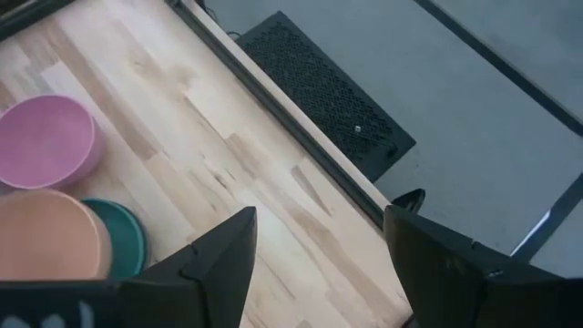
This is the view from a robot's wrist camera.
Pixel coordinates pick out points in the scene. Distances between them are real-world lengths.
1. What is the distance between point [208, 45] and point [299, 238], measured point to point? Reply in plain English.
~40.2 cm
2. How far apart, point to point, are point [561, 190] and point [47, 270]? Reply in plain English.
About 199.2 cm, straight-line.
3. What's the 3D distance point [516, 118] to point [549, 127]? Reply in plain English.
About 18.9 cm apart.
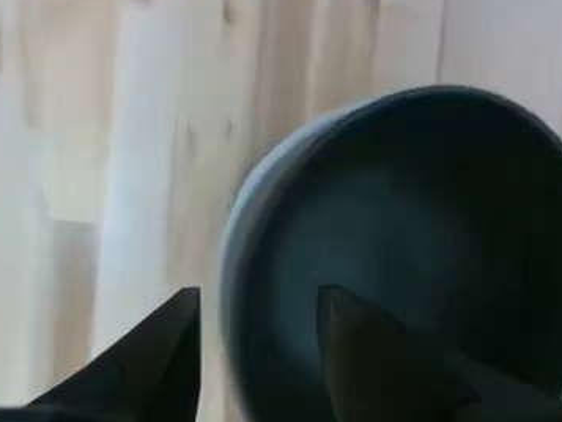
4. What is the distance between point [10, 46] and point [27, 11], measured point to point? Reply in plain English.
~2.6 cm
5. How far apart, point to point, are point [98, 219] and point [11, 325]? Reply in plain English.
About 9.5 cm, straight-line.
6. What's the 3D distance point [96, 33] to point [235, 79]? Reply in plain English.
About 9.8 cm apart.
